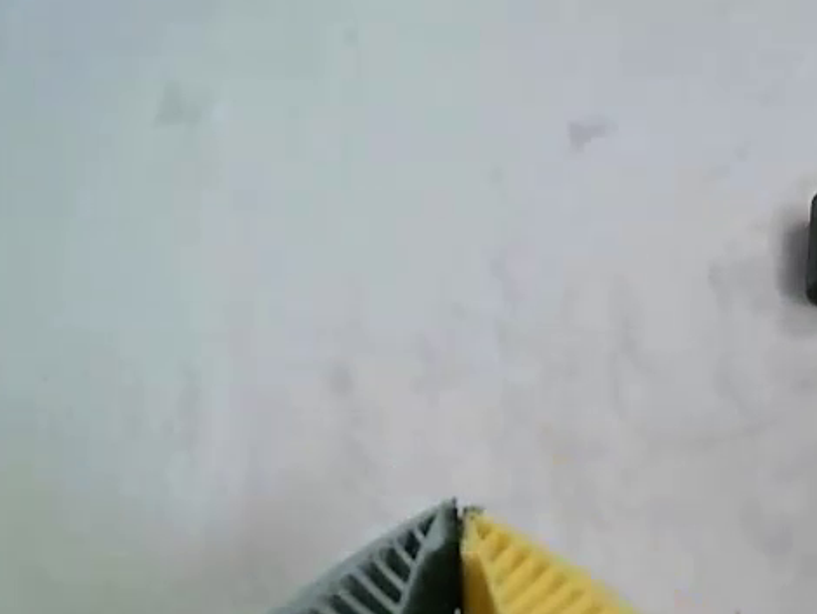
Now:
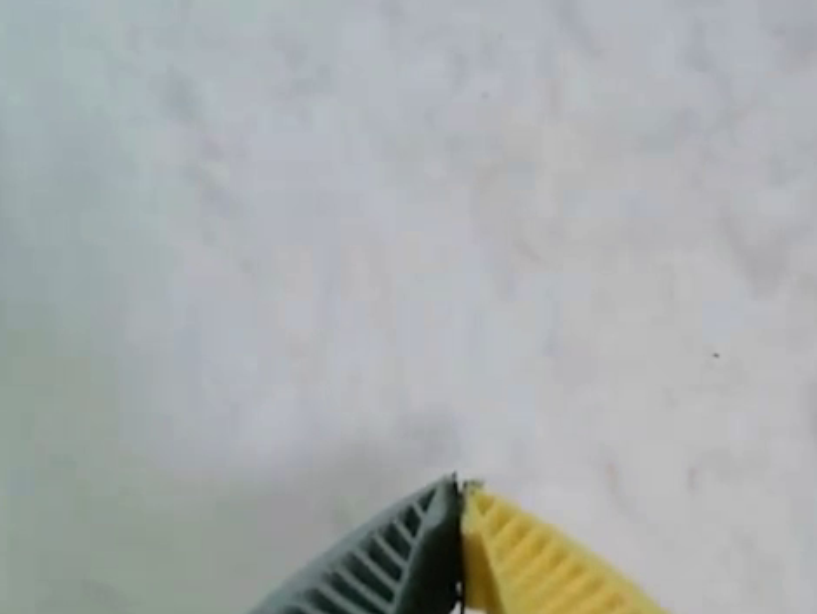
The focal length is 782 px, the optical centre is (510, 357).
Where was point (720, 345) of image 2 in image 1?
[744, 604]
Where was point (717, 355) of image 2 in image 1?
[742, 613]
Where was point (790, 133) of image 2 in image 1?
[795, 446]
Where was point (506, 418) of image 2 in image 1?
out of view
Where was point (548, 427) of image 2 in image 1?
out of view
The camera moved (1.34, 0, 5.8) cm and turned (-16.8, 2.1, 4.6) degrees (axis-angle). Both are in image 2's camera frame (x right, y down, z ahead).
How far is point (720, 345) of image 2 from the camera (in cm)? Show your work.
Match in image 1: (744, 604)
Lens distortion: small
With the camera's turn undone = (744, 604) rotated by (16.8, -2.1, -4.6) degrees = (713, 349)
Parallax in x = 713 - 720 = -7 px, too small to triangulate
Estimated depth ≈ 15.0 cm
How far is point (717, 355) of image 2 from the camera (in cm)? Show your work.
Match in image 1: (742, 613)
Lens distortion: small
With the camera's turn undone = (742, 613) rotated by (16.8, -2.1, -4.6) degrees = (711, 357)
Parallax in x = 711 - 717 = -6 px, too small to triangulate
Estimated depth ≈ 15.0 cm
